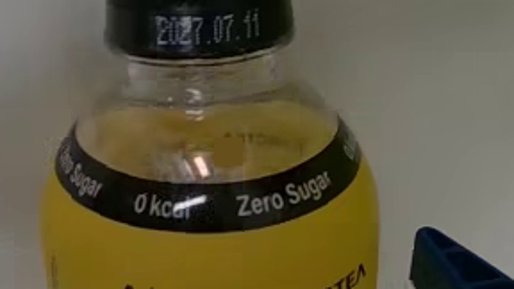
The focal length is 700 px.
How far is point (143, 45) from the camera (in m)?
0.109
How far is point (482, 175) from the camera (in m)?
0.188
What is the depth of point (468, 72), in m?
0.176
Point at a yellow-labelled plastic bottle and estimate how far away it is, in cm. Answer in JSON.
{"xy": [211, 263], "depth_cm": 10.3}
